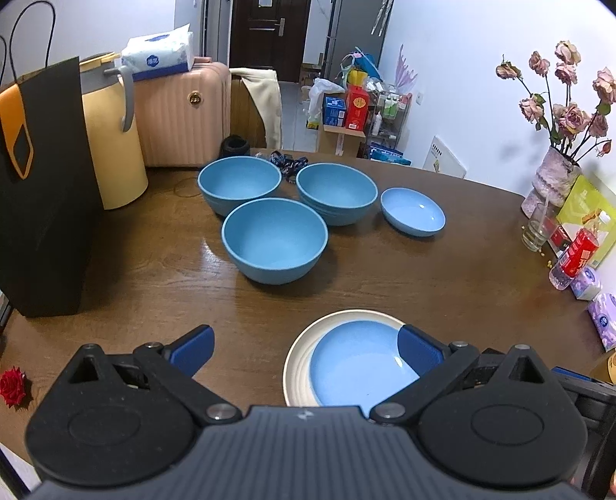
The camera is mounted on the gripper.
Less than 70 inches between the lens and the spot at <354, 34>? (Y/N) N
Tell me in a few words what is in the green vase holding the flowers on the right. Dried-looking flowers, but the vase is pinkish, not green.
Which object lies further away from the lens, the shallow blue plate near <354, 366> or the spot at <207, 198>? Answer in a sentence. Of the two, the shallow blue plate near <354, 366> and the spot at <207, 198>, the farther is the spot at <207, 198>.
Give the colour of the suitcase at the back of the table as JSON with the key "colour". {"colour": "pink"}
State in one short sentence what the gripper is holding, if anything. The gripper's jaws are open and it isn't holding anything.
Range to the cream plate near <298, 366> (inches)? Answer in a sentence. From the lens, the cream plate near <298, 366> is about 13.1 inches away.
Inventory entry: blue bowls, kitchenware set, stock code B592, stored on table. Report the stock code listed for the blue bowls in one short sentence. The stock code for the blue bowls is B592.
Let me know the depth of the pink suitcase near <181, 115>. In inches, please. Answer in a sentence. The camera's distance to the pink suitcase near <181, 115> comes out to 20.8 inches.
